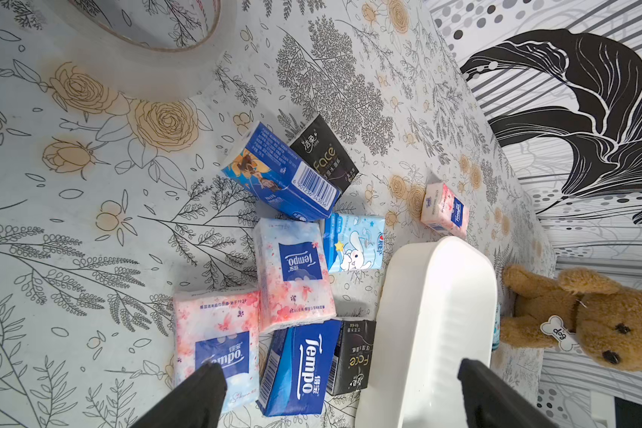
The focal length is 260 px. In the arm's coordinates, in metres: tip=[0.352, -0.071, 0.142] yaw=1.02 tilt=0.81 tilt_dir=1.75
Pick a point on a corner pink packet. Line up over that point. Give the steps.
Corner pink packet: at (293, 276)
Going straight down, the gripper lands at: (245, 311)
Gap right in the image ≈ 0.029 m
Gap up in the image ≈ 0.021 m
Image right, in the arm's axes = (cos(yaw), sin(yaw)) = (cos(1.02), sin(1.02)) = (0.523, 0.852)
Image up, in the arm's axes = (-sin(yaw), cos(yaw)) = (-0.852, 0.523)
Move = gap right × image right + gap up × image up = 0.029 × (0.523, 0.852) + 0.021 × (-0.852, 0.523) = (-0.003, 0.036) m
Target = tip + move = (0.352, -0.071) + (-0.003, 0.036) = (0.349, -0.035) m
Distance to move = √((-0.003)² + 0.036²) = 0.036 m
Lined up before moving (within 0.02 m)? 0.036 ≥ 0.02, so no
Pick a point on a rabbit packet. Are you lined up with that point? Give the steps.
Rabbit packet: at (353, 234)
Going straight down, the gripper lands at: (245, 311)
Gap right in the image ≈ 0.098 m
Gap up in the image ≈ 0.049 m
Image right, in the arm's axes = (cos(yaw), sin(yaw)) = (cos(1.02), sin(1.02)) = (0.523, 0.852)
Image up, in the arm's axes = (-sin(yaw), cos(yaw)) = (-0.852, 0.523)
Move = gap right × image right + gap up × image up = 0.098 × (0.523, 0.852) + 0.049 × (-0.852, 0.523) = (0.010, 0.109) m
Target = tip + move = (0.352, -0.071) + (0.010, 0.109) = (0.362, 0.038) m
Distance to move = √(0.010² + 0.109²) = 0.109 m
Lined up (within 0.02 m)? 0.109 ≥ 0.02, so no
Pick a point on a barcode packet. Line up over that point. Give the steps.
Barcode packet: at (265, 165)
Going straight down, the gripper lands at: (245, 311)
Gap right in the image ≈ 0.004 m
Gap up in the image ≈ 0.091 m
Image right, in the arm's axes = (cos(yaw), sin(yaw)) = (cos(1.02), sin(1.02)) = (0.523, 0.852)
Image up, in the arm's axes = (-sin(yaw), cos(yaw)) = (-0.852, 0.523)
Move = gap right × image right + gap up × image up = 0.004 × (0.523, 0.852) + 0.091 × (-0.852, 0.523) = (-0.075, 0.051) m
Target = tip + move = (0.352, -0.071) + (-0.075, 0.051) = (0.277, -0.020) m
Distance to move = √((-0.075)² + 0.051²) = 0.091 m
Lined up before moving (within 0.02 m)? 0.091 ≥ 0.02, so no
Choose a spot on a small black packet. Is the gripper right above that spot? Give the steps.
Small black packet: at (315, 145)
Going straight down, the gripper lands at: (245, 311)
Gap right in the image ≈ 0.059 m
Gap up in the image ≈ 0.120 m
Image right, in the arm's axes = (cos(yaw), sin(yaw)) = (cos(1.02), sin(1.02)) = (0.523, 0.852)
Image up, in the arm's axes = (-sin(yaw), cos(yaw)) = (-0.852, 0.523)
Move = gap right × image right + gap up × image up = 0.059 × (0.523, 0.852) + 0.120 × (-0.852, 0.523) = (-0.071, 0.113) m
Target = tip + move = (0.352, -0.071) + (-0.071, 0.113) = (0.281, 0.042) m
Distance to move = √((-0.071)² + 0.113²) = 0.133 m
Lined up (within 0.02 m)? 0.133 ≥ 0.02, so no
